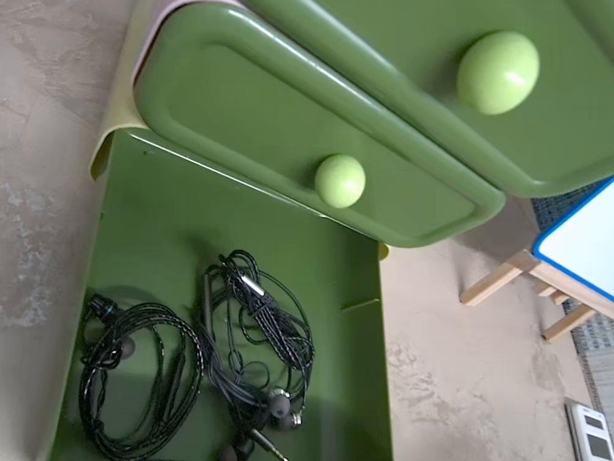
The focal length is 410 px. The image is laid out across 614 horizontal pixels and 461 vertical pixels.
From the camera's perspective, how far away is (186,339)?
235 millimetres

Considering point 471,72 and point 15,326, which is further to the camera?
point 15,326

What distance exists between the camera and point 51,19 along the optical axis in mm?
264

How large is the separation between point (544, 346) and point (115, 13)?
1.924 feet

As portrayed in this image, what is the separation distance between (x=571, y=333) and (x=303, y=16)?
28.45 inches

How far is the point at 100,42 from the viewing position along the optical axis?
282 millimetres

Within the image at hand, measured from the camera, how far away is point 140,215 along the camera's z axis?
0.790 ft

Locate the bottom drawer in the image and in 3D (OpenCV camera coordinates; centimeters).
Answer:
(173,214), at (-8.8, -0.9, 25.8)

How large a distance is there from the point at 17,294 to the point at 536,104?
0.241m

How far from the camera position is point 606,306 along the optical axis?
483mm

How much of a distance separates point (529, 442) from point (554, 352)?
0.158 metres

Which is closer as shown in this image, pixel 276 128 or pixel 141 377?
pixel 276 128

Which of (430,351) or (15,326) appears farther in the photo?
(430,351)

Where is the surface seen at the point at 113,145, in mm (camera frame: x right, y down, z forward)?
(-97, -39, 198)

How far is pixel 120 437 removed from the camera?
7.54 inches

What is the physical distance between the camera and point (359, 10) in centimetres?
13.4

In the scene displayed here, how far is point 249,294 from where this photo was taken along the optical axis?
241 mm

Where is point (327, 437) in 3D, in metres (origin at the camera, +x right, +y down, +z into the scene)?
(0.012, 0.134, 0.276)
